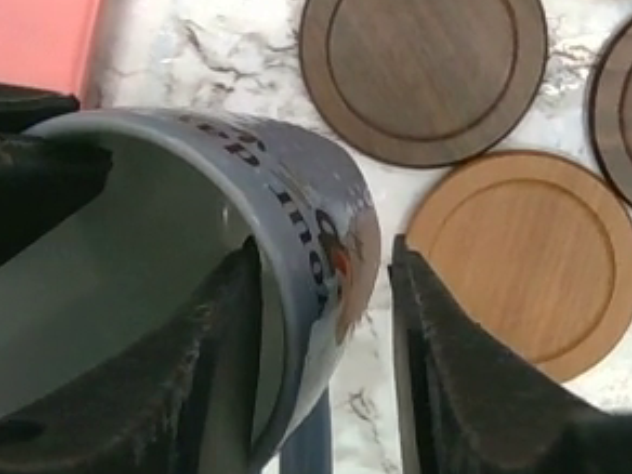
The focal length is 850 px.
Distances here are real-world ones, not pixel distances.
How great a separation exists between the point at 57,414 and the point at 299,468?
9.8 centimetres

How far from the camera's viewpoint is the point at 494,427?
0.246 feet

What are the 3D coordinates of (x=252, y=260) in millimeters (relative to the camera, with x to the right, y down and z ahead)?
(-10, 4, 141)

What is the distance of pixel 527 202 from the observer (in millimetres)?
309

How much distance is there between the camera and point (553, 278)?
0.313 m

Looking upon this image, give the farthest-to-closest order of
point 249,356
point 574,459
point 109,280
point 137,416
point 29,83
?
1. point 29,83
2. point 109,280
3. point 249,356
4. point 137,416
5. point 574,459

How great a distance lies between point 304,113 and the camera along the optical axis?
316mm

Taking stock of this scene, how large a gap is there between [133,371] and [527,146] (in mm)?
240

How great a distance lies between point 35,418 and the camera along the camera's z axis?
0.084m

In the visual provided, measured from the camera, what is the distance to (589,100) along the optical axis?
0.304m

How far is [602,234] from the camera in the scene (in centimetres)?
30.8

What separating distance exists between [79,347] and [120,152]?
0.041m

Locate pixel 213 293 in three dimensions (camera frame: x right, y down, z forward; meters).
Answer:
(-0.015, 0.008, 0.125)

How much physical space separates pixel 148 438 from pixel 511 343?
259mm

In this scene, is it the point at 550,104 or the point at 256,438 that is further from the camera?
the point at 550,104

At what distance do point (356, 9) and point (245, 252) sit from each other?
0.181 meters

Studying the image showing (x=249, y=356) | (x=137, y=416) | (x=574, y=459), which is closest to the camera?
(x=574, y=459)

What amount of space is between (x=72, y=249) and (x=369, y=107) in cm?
15.7

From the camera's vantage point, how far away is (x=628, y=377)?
12.72 inches

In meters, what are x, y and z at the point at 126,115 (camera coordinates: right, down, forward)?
(-0.031, -0.020, 0.138)

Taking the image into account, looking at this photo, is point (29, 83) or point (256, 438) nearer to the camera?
point (256, 438)

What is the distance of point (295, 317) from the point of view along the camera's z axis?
0.132 meters

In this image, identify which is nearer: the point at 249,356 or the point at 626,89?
the point at 249,356
